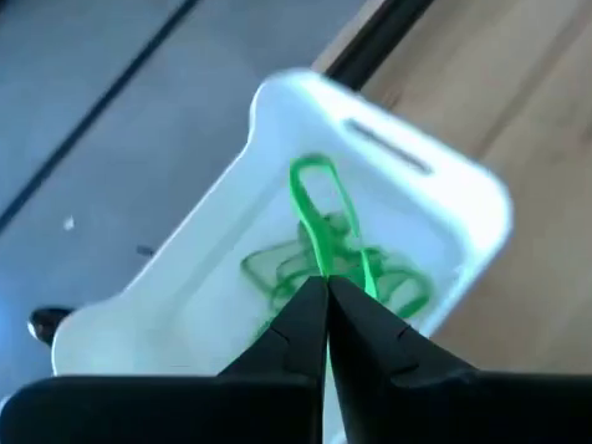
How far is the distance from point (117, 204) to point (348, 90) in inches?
52.77

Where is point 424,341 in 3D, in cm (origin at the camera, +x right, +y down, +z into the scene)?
(2.2, 2.0, 6.9)

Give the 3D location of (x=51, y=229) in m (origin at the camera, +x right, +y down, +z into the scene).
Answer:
(-0.920, 0.028, 1.496)

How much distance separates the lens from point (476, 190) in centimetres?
16.5

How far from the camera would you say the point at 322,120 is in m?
0.223

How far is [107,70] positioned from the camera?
5.461 ft

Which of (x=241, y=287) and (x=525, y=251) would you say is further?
(x=241, y=287)

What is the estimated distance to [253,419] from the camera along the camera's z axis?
0.035 metres

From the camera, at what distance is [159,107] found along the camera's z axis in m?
1.513

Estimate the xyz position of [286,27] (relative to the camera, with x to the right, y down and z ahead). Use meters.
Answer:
(-0.034, -0.696, 1.447)

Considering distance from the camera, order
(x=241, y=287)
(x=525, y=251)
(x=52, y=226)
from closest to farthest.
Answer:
1. (x=525, y=251)
2. (x=241, y=287)
3. (x=52, y=226)

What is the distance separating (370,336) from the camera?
70mm

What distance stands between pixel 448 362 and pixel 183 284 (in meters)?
0.219

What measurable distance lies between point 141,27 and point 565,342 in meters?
1.892

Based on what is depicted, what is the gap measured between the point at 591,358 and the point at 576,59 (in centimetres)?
17.8

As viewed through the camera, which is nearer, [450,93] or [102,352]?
[102,352]

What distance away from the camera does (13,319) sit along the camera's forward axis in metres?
1.431

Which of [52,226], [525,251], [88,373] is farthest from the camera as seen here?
[52,226]

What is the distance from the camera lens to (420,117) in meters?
0.267

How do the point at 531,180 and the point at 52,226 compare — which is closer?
the point at 531,180

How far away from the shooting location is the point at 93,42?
5.721 ft

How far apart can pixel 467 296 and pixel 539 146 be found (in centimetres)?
10.1

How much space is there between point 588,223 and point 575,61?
0.105m
